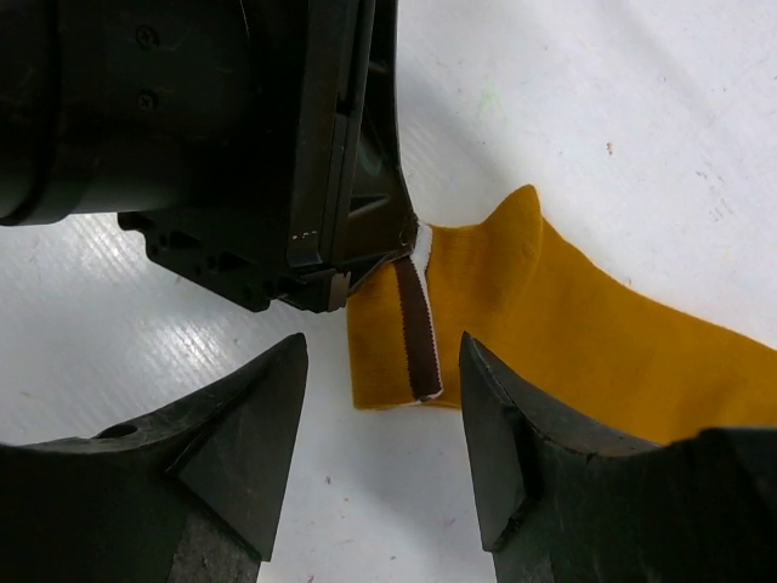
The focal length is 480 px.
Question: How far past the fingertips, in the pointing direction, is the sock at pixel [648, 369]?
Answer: 3.1 centimetres ahead.

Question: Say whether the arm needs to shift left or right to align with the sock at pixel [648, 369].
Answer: For the sock at pixel [648, 369], it's right.

